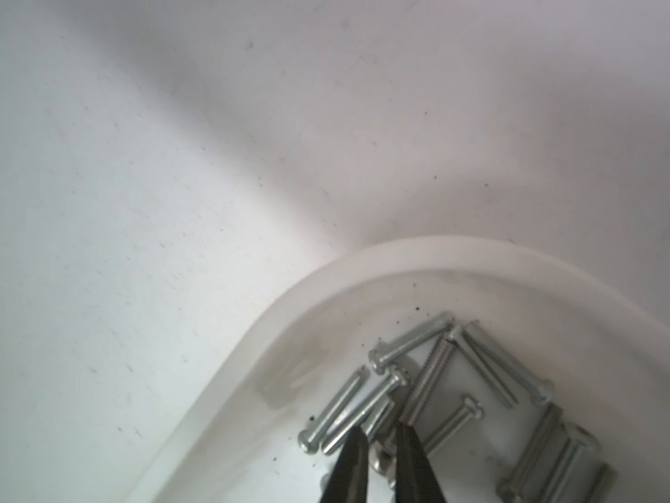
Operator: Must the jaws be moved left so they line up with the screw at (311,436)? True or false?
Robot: True.
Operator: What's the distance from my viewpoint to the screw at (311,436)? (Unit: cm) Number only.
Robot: 11.8
